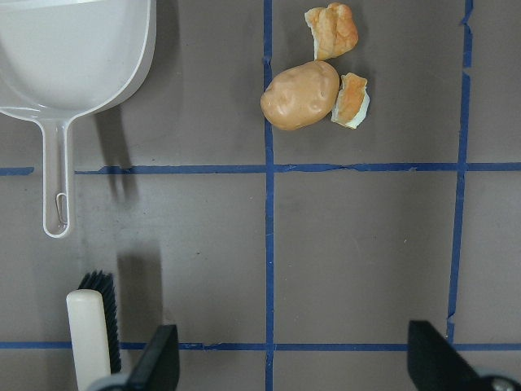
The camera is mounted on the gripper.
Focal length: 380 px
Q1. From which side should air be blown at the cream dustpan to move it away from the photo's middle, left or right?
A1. Right

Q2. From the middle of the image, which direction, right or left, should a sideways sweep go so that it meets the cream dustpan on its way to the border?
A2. Left

